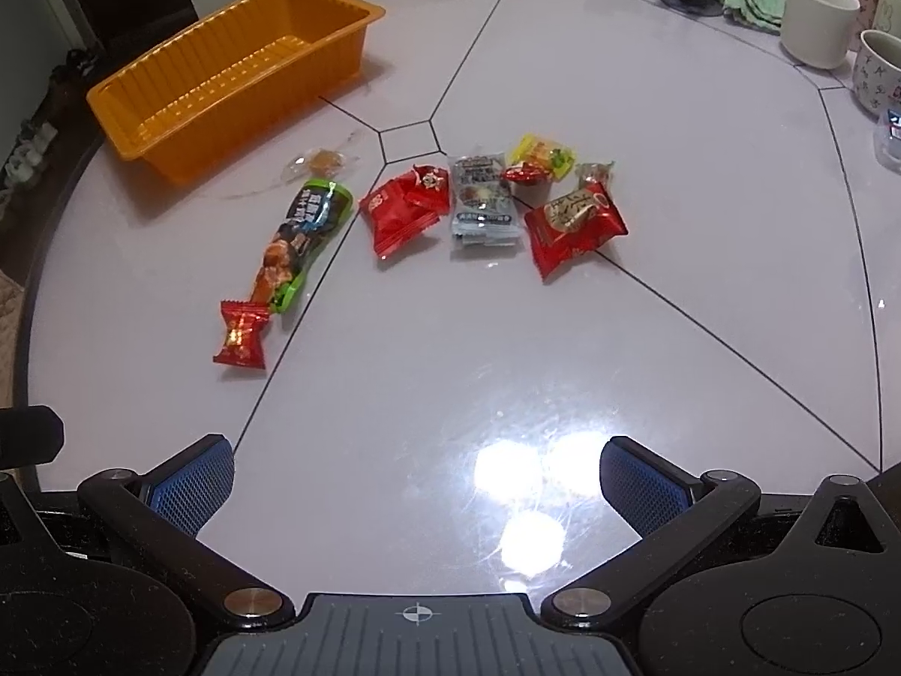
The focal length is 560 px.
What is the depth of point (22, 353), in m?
0.40
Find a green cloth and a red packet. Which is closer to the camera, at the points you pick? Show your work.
Green cloth: pixel (757, 5), depth ≈ 48.6 cm
Red packet: pixel (574, 225), depth ≈ 33.5 cm
Comparison: 33.5 < 48.6
Closer to the camera: red packet
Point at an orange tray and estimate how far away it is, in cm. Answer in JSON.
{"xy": [199, 124], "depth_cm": 43.4}
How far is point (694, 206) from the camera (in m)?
0.37
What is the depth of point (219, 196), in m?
0.46
